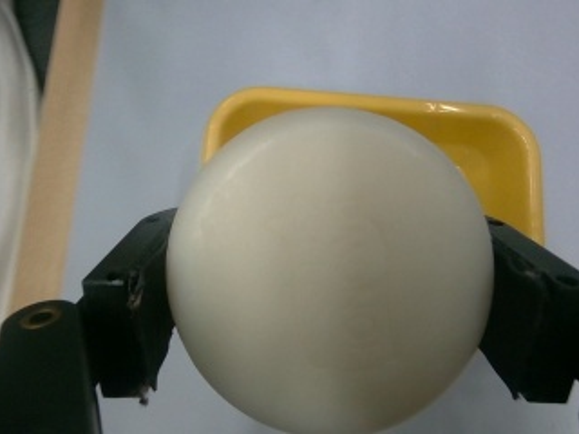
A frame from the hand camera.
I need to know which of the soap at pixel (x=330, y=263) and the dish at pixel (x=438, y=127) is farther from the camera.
The dish.
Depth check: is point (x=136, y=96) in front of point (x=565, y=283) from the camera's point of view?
No.
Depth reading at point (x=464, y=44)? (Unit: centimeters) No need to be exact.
20 centimeters.
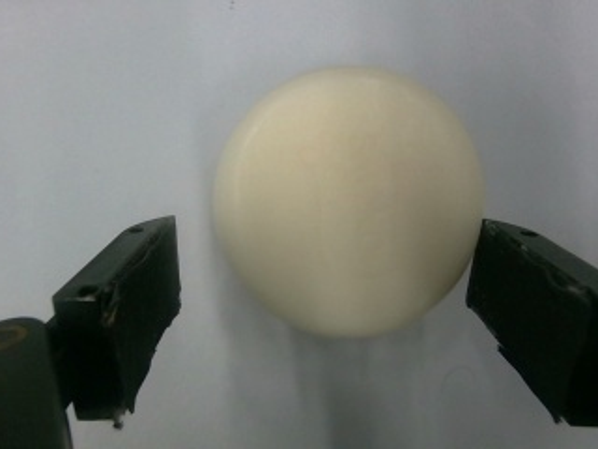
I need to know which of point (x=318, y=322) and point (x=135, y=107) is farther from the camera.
Point (x=135, y=107).
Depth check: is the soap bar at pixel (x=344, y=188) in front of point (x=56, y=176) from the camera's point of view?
Yes.
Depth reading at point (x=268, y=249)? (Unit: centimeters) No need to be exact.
9 centimeters.
